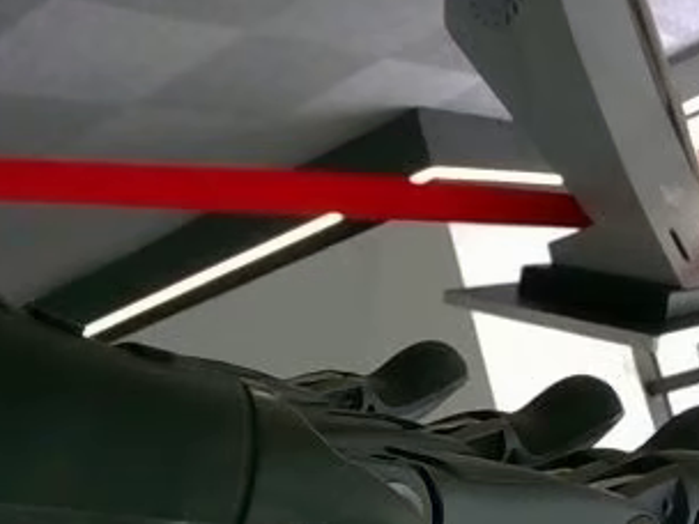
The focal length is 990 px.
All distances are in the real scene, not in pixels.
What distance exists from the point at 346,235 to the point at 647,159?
2.321 meters

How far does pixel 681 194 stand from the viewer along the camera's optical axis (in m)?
1.324

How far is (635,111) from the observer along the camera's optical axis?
1.323 m

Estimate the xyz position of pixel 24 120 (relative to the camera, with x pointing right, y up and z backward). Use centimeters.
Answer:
(-82.8, 37.9, -281.7)

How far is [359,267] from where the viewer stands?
3532 mm

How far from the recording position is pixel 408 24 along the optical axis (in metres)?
2.662

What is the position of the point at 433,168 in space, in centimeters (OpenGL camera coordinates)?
(28.7, 30.9, -329.1)

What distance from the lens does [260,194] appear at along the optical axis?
97.1 cm

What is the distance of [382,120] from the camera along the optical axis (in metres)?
3.380

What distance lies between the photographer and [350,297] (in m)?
3.560

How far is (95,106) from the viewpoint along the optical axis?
9.216ft

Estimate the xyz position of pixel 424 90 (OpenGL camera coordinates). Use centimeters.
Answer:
(24.8, 55.3, -319.2)

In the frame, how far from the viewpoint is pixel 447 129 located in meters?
3.393

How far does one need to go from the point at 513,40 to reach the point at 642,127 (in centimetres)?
21.6
